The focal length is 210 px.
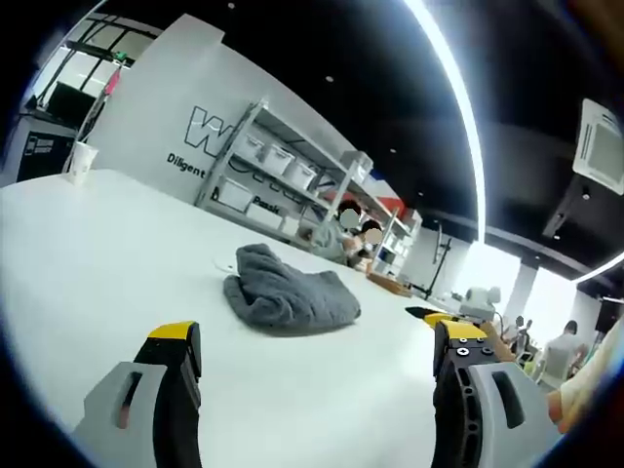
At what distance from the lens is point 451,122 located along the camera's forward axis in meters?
1.905

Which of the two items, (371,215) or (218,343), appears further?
(371,215)

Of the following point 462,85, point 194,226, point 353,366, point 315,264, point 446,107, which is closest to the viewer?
point 353,366

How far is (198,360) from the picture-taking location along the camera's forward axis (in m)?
0.080

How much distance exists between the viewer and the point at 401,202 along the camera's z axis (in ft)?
16.405

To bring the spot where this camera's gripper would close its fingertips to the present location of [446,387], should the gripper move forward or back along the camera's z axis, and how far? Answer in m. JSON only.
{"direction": "back", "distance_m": 0.065}

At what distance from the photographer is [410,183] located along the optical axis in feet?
13.083

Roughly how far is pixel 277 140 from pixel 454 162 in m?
2.731

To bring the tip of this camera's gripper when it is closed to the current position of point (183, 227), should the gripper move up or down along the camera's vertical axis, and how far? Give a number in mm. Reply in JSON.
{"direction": "up", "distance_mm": 65}

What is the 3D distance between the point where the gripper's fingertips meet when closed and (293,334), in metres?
0.148

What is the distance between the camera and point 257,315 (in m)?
0.217

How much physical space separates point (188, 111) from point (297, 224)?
2.077 metres

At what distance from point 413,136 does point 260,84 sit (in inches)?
90.01

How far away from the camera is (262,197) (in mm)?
2761

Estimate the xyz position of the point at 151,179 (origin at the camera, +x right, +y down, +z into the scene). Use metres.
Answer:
(-1.889, -0.617, 1.772)

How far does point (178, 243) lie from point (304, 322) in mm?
275

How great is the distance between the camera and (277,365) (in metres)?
0.169

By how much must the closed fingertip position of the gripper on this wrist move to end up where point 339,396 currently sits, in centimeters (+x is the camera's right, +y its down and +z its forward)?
(2.6, 10.7, 2.9)

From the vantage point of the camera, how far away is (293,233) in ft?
9.149

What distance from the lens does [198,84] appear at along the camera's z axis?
1683mm

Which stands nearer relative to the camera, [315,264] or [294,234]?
[315,264]

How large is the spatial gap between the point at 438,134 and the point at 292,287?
2.997 meters

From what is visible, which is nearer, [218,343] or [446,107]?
[218,343]

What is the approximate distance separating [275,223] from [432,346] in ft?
7.656

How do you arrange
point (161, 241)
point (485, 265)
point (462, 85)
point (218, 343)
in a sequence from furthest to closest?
point (485, 265), point (462, 85), point (161, 241), point (218, 343)

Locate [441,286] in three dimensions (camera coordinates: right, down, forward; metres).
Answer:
(3.491, 1.465, 4.850)

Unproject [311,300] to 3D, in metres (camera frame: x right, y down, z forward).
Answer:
(-0.005, 0.090, 0.267)
